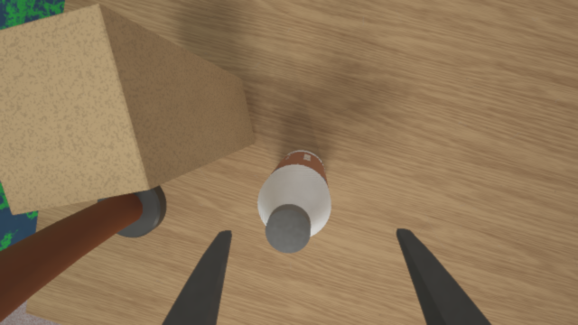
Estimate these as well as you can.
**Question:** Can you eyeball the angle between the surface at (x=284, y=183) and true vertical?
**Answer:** 25°

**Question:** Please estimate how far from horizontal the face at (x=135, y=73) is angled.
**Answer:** 90°

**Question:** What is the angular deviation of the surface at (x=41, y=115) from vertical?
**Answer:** 90°

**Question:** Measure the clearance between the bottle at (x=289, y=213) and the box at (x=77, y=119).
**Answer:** 4 cm

